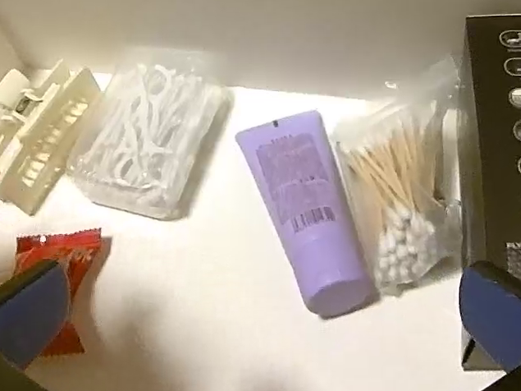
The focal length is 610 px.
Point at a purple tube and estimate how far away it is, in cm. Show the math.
Position in the image: (290, 157)
Opposite edges: (276, 228), (347, 204)
Span in pixels = √((347 - 276)² + (228 - 204)²) = 75 px
True span ≈ 3.3 cm
Depth = focal length × true span / span in pixels = 610 × 3.3 / 75 = 26.8 cm
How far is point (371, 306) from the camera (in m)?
0.26
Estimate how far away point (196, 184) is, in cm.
31.2
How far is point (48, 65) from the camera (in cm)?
37.9
